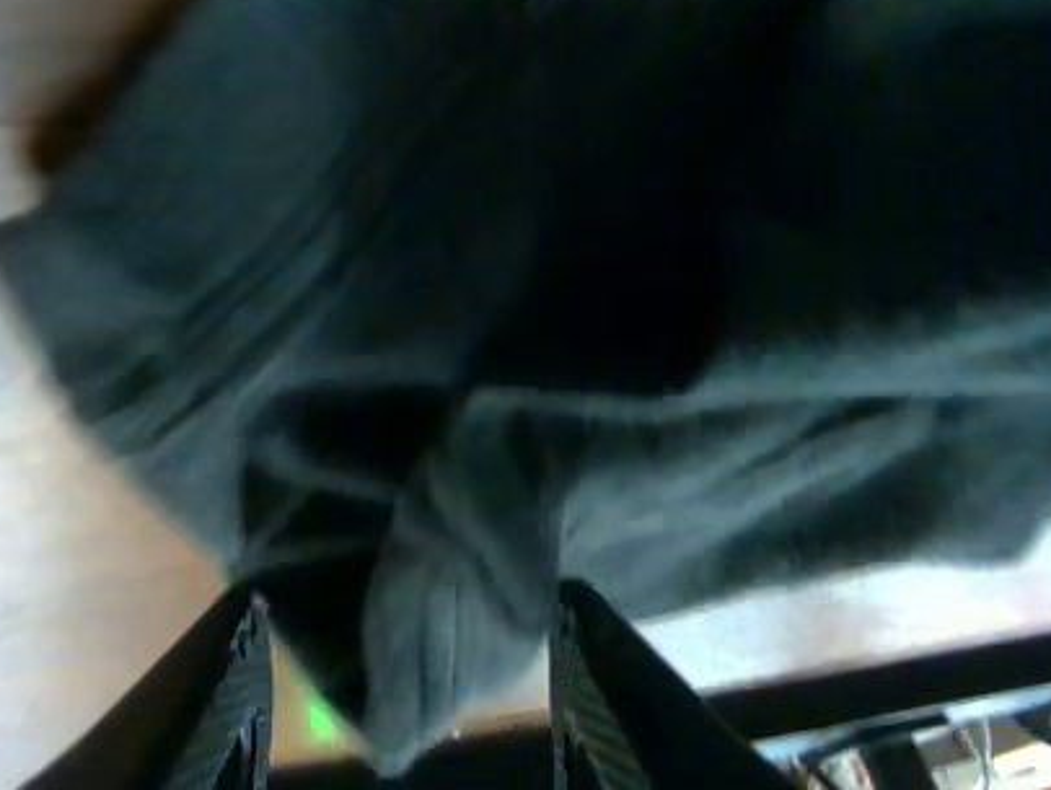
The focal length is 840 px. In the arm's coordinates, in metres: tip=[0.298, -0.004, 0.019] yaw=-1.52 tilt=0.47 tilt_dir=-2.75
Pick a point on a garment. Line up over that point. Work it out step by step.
Garment: pixel (630, 242)
Going straight down, the gripper lands at: (378, 417)
Gap right in the image ≈ 0.031 m
Gap up in the image ≈ 0.024 m
Image right, in the arm's axes = (cos(yaw), sin(yaw)) = (cos(-1.52), sin(-1.52)) = (0.051, -0.999)
Image up, in the arm's axes = (-sin(yaw), cos(yaw)) = (0.999, 0.051)
Move = gap right * image right + gap up * image up = 0.031 * (0.051, -0.999) + 0.024 * (0.999, 0.051) = (0.026, -0.030) m
Goal = tip + move = (0.298, -0.004) + (0.026, -0.030) = (0.324, -0.034) m
Length of the move = sqrt(0.026^2 + (-0.030)^2) = 0.040 m
Lined up already (within 0.02 m)? 0.040 >= 0.02, so no
